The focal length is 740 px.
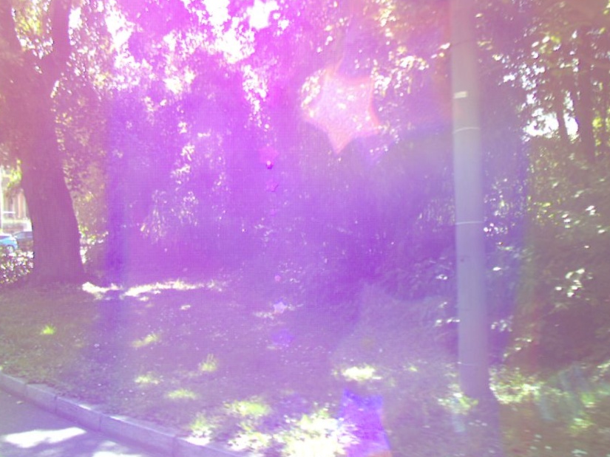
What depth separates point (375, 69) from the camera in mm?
7652

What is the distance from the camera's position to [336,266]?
35.8 ft

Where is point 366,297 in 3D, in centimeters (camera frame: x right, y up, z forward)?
(78, -87, 965)

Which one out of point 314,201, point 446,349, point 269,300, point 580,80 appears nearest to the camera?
point 446,349

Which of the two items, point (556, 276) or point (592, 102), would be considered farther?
point (592, 102)

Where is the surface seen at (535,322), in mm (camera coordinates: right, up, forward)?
(2047, -814, 6688)

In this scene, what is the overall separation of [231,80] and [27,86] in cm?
374

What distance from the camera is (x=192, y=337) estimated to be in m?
9.00

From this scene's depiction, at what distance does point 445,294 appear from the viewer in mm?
8889

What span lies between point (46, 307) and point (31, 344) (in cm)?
386

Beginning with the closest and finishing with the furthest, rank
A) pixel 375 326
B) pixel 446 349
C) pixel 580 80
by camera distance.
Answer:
pixel 446 349, pixel 375 326, pixel 580 80

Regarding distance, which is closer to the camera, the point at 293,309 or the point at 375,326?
the point at 375,326

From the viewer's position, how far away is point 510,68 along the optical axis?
9.83 metres

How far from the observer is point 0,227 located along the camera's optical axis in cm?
6242

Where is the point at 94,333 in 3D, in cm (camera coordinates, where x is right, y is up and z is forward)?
(-272, -131, 934)

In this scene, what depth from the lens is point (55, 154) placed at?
12993 millimetres

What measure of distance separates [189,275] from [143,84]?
825cm

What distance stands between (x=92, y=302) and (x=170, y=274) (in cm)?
485

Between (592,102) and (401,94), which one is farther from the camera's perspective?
(592,102)

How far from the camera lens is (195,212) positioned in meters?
14.7

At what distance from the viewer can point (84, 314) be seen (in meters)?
10.9

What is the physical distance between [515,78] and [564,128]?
4.41 metres

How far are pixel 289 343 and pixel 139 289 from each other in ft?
22.4
